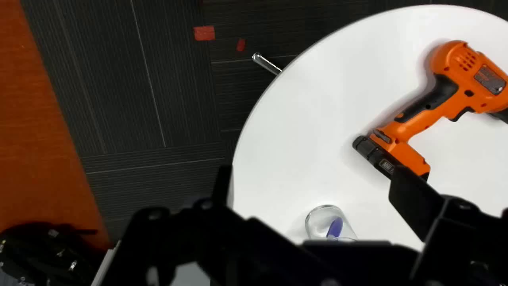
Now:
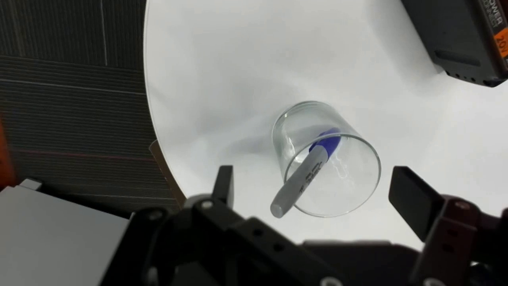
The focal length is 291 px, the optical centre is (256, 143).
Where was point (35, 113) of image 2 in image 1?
[118, 191]
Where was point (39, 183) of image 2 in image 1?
hidden
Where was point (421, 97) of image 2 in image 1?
[387, 186]
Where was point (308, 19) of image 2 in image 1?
[312, 168]
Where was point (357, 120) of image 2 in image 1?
[352, 205]
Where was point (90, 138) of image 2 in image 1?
[160, 200]
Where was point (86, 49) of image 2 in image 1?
[149, 139]
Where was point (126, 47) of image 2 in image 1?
[178, 131]
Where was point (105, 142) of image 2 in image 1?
[171, 201]
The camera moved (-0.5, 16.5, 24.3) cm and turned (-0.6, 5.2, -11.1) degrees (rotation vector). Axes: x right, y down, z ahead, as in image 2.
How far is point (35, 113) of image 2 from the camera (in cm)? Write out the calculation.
In image 1: (118, 191)
Lens distortion: small
Corrected for the turn = (118, 191) rotated by (0.6, -5.2, 11.1) degrees = (78, 159)
Parallax in y = 159 − 113 = 46 px
Pixels from centre = 159 − 143 = 16 px
Depth = (focal length × move down − pixels from centre × move ahead) / parallax = (291 × 16.5 − 16 × 24.3) / 46 = (4801.5 − 388.8) / 46 = 4412.7 / 46 = 95.9 cm
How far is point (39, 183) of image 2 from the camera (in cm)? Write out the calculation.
In image 1: hidden, so can't triangulate
Estimated depth ≈ 106.0 cm
